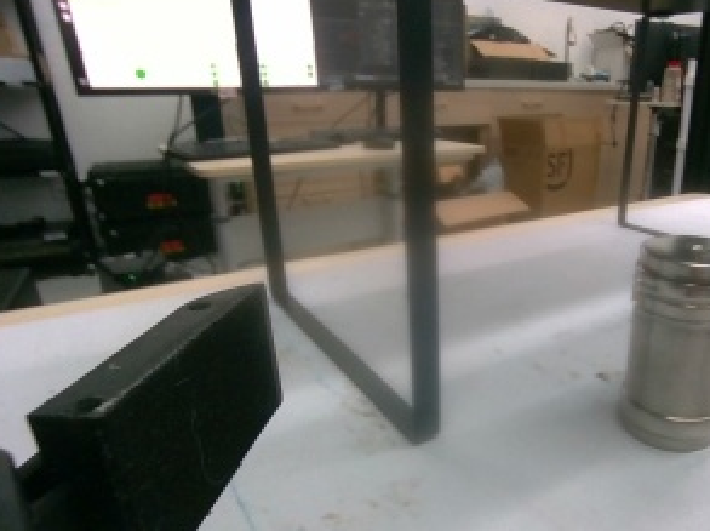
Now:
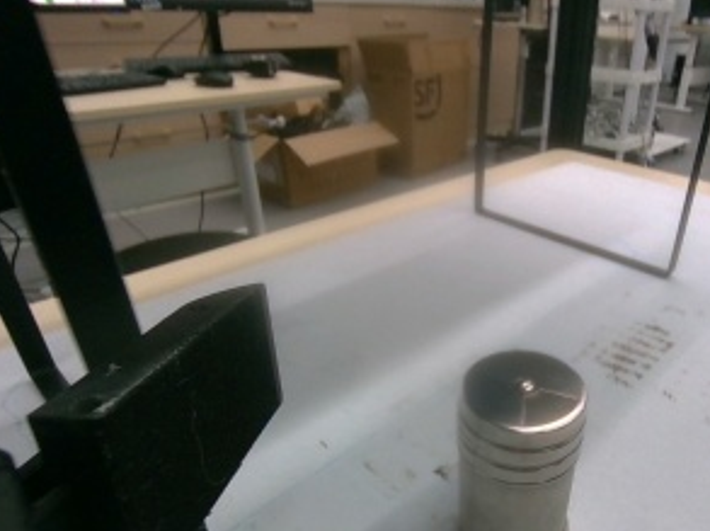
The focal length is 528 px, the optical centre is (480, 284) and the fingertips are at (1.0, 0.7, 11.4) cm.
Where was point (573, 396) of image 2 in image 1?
out of view
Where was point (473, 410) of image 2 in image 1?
[653, 256]
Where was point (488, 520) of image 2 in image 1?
[658, 367]
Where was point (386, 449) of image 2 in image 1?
[552, 359]
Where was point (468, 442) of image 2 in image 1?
[647, 289]
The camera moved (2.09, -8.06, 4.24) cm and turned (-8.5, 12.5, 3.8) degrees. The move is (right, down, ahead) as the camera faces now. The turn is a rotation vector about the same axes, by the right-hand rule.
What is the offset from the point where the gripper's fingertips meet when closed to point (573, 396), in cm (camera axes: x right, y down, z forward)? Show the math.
In image 1: out of view, so can't triangulate
Estimated depth ≈ 16.5 cm
Right of the camera = (x − centre x) × depth / focal length = (573 − 480) × 16.5 / 528 = 2.9 cm
Down from the camera = (y − centre y) × depth / focal length = (396 − 284) × 16.5 / 528 = 3.5 cm
Offset = (right, down, depth) − fingertips = (2.9, 3.5, 16.5) − (1.0, 0.7, 11.4) = (1.9, 2.8, 5.1) cm
Between the fingers? no
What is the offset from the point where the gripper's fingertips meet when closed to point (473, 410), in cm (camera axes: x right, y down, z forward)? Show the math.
In image 1: (653, 256)
Lens distortion: small
Without the rotation = (653, 256) rotated by (8.5, -12.5, -3.8) degrees = (529, 172)
Parallax in y = 172 − 410 = -238 px
Pixels from centre = 172 − 284 = -112 px
Depth = (focal length × move down − pixels from centre × move ahead) / parallax = (528 × (-8.06) − (-112) × 4.24) / (-238) = (-4255.68 − (-474.88)) / (-238) = -3780.8 / (-238) = 15.9 cm
Right of the camera = (x − centre x) × depth / focal length = (473 − 480) × 15.9 / 528 = -0.2 cm
Down from the camera = (y − centre y) × depth / focal length = (410 − 284) × 15.9 / 528 = 3.8 cm
Offset = (right, down, depth) − fingertips = (-0.2, 3.8, 15.9) − (1.0, 0.7, 11.4) = (-1.2, 3.1, 4.5) cm
Between the fingers? no
